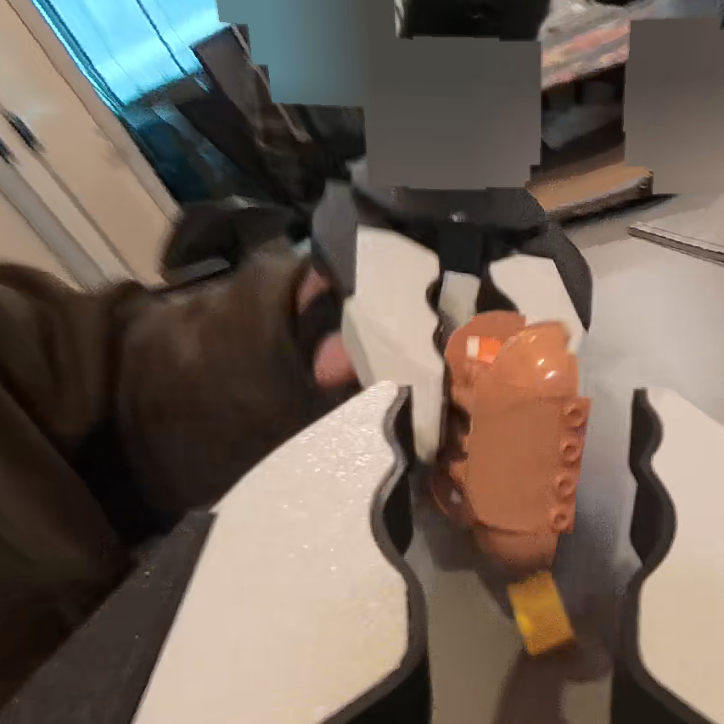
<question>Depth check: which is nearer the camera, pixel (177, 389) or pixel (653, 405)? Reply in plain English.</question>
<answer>Should be pixel (653, 405).</answer>
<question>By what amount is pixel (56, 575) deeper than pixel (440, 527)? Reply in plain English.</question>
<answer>0.049 meters, approximately.</answer>
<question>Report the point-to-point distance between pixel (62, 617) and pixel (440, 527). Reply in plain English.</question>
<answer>About 0.173 meters, straight-line.</answer>
